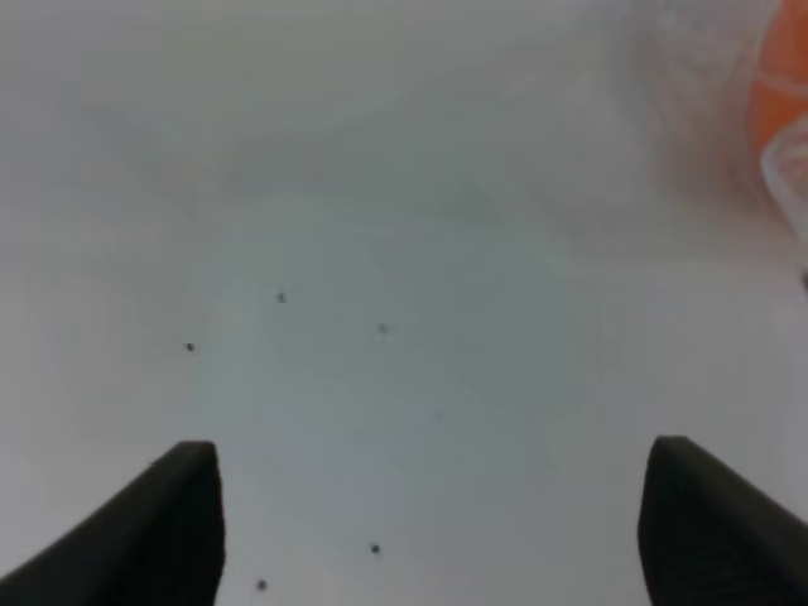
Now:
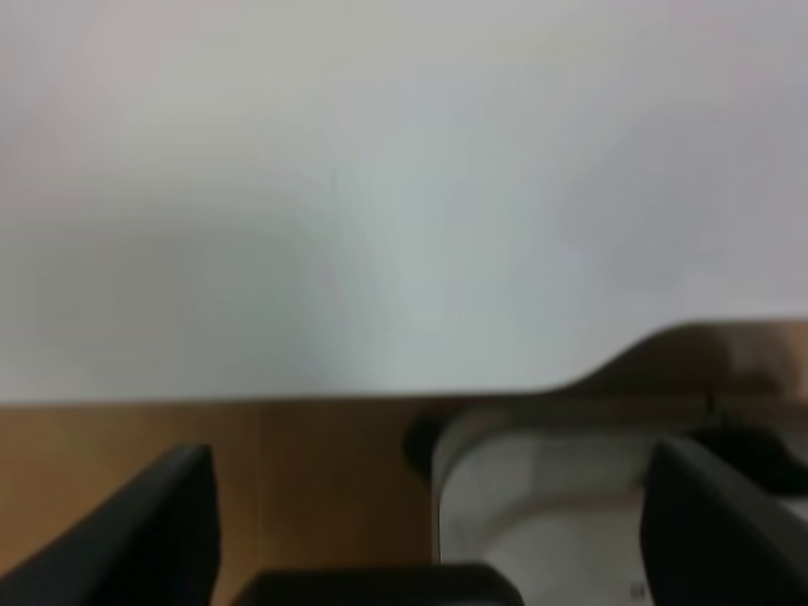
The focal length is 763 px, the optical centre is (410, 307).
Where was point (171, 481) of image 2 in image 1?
on the gripper
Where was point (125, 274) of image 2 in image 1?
out of view
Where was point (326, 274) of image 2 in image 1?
out of view
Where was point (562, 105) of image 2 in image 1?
out of view
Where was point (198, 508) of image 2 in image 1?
on the gripper
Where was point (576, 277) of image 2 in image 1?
out of view
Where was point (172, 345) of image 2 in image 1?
out of view
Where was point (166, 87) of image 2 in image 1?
out of view
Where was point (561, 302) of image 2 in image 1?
out of view
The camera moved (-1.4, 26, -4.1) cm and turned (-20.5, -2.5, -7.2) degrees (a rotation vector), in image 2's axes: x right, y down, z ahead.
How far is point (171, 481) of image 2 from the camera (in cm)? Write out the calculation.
Match in image 1: it moves with the camera, so can't triangulate
Depth ~ 10.5 cm
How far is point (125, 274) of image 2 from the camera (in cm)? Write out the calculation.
Match in image 1: out of view, so can't triangulate
Depth ~ 26.6 cm
